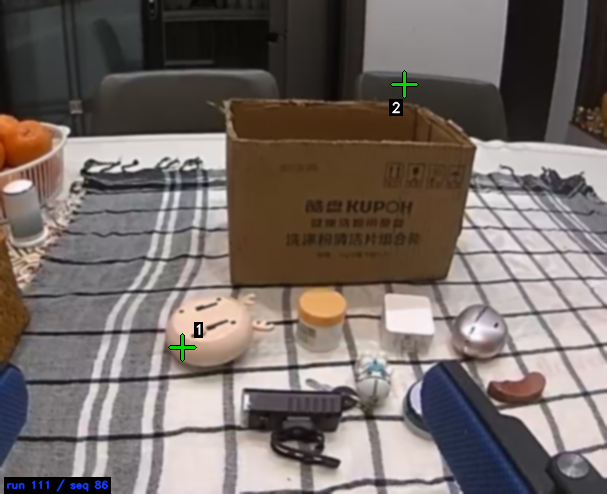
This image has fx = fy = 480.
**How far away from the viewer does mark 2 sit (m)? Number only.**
0.971

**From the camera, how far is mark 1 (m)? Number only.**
0.354

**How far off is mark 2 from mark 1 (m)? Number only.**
0.810

